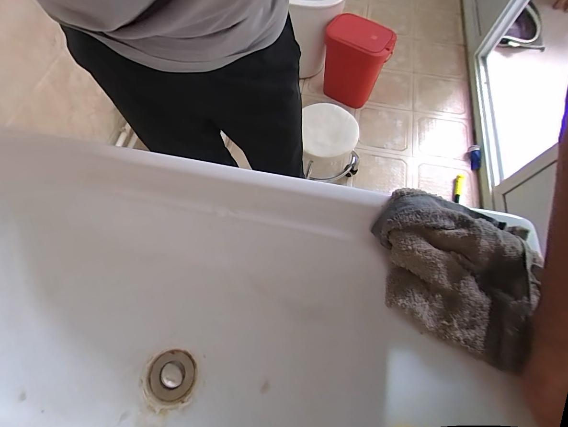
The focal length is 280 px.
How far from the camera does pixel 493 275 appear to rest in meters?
0.272

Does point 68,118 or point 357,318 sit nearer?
point 357,318

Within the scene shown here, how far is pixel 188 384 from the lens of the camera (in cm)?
38.6

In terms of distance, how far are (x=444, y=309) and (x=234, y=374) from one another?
27.4cm

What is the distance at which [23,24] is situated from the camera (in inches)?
27.56

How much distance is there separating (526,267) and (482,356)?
0.309ft

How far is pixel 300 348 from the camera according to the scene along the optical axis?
36.2 cm

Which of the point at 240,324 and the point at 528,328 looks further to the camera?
the point at 240,324

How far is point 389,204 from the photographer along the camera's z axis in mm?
305

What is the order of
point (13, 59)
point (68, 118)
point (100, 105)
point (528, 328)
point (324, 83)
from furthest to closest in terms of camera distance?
point (324, 83) → point (100, 105) → point (68, 118) → point (13, 59) → point (528, 328)

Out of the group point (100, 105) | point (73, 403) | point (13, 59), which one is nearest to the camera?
point (73, 403)

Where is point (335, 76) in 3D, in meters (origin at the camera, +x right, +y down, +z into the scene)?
(0.253, -0.675, 1.374)

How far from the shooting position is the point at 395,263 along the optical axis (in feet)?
0.960

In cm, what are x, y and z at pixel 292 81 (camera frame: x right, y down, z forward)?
(1.7, -25.6, 54.5)

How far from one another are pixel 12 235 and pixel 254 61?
44.4cm

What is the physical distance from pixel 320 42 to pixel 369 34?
1.075 ft

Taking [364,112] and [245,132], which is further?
[364,112]

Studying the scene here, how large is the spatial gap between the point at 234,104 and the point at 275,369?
46.8cm

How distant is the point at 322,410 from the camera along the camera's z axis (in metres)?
0.323

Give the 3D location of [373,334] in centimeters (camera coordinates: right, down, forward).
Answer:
(9.7, 13.1, 30.2)

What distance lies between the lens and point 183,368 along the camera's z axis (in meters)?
0.395

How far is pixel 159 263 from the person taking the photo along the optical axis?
411 mm

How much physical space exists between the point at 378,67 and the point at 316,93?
0.374 meters
